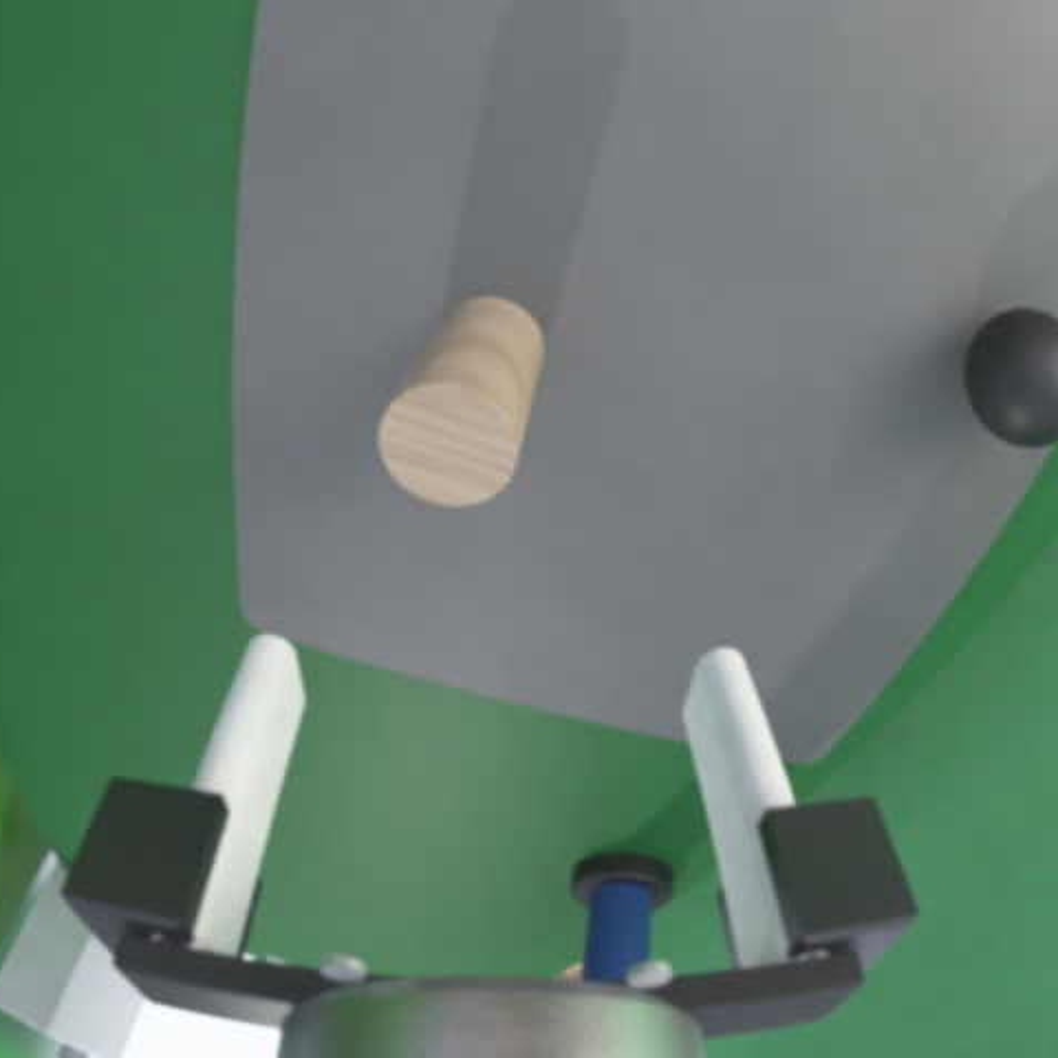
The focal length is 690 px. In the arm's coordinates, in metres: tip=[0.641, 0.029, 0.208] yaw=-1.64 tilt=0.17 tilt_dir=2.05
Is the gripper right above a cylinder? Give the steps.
Cylinder: at (466, 404)
Spot straight below the gripper: (563, 347)
Gap right in the image ≈ -0.024 m
Gap up in the image ≈ 0.013 m, after correcting for the viewing angle (in raw pixels, the point is below the landing spot)
Image right, in the arm's axes = (cos(yaw), sin(yaw)) = (cos(-1.64), sin(-1.64)) = (-0.069, -0.998)
Image up, in the arm's axes = (-sin(yaw), cos(yaw)) = (0.998, -0.069)
Move = gap right × image right + gap up × image up = -0.024 × (-0.069, -0.998) + 0.013 × (0.998, -0.069) = (0.015, 0.023) m
Goal = tip + move = (0.641, 0.029) + (0.015, 0.023) = (0.656, 0.052) m
Length of the move = √(0.015² + 0.023²) = 0.027 m
Lined up (within 0.02 m)? 0.027 ≥ 0.02, so no
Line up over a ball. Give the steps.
Ball: at (1028, 378)
Spot straight below the gripper: (563, 347)
Gap right in the image ≈ 0.177 m
Gap up in the image ≈ 0.038 m, after correcting for the viewing angle (in raw pixels, the point is below the landing spot)
Image right, in the arm's axes = (cos(yaw), sin(yaw)) = (cos(-1.64), sin(-1.64)) = (-0.069, -0.998)
Image up, in the arm's axes = (-sin(yaw), cos(yaw)) = (0.998, -0.069)
Move = gap right × image right + gap up × image up = 0.177 × (-0.069, -0.998) + 0.038 × (0.998, -0.069) = (0.026, -0.179) m
Goal = tip + move = (0.641, 0.029) + (0.026, -0.179) = (0.667, -0.150) m
Length of the move = √(0.026² + (-0.179)²) = 0.181 m
Lined up to begin with (within 0.02 m)? 0.181 ≥ 0.02, so no
